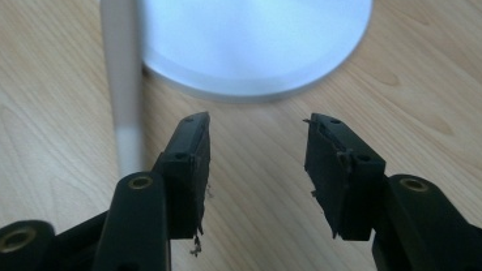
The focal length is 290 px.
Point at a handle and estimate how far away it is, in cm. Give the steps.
Position in the image: (120, 65)
Opposite edges: (107, 72), (141, 69)
Size in the image = √((141 - 107)² + (72 - 69)²) = 34 px
Physical size ≈ 2.0 cm
Depth = focal length · physical size / size in the image = 290 · 2.0 / 34 = 17.1 cm
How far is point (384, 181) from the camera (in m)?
0.071
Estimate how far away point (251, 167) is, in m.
0.182
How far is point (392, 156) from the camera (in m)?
0.192
